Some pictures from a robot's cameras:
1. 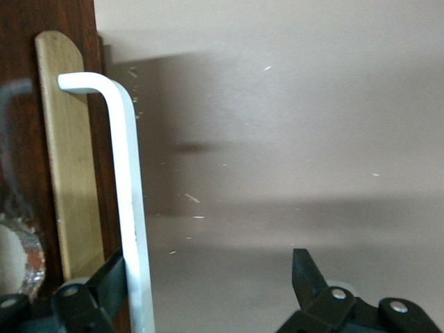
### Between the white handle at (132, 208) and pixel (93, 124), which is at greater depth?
Pixel (93, 124)

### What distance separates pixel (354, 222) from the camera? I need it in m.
0.255 metres

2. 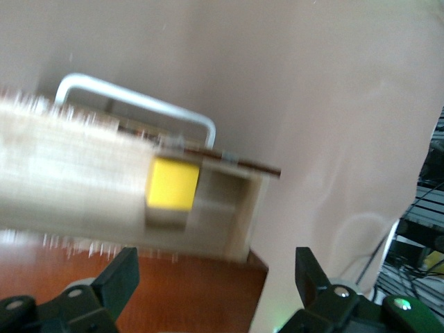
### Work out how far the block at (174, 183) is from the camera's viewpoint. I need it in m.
0.293 metres

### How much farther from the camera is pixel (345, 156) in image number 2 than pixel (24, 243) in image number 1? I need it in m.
0.454 metres

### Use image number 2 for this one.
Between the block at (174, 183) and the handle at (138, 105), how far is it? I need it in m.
0.193 metres

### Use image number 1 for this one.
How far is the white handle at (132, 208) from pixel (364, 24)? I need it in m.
0.248 metres

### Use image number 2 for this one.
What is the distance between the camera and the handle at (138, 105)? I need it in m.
0.424 metres

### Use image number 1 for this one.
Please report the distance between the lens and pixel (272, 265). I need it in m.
0.273 metres

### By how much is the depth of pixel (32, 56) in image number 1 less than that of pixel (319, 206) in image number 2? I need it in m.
0.450 metres

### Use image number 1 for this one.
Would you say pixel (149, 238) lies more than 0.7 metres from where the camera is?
No

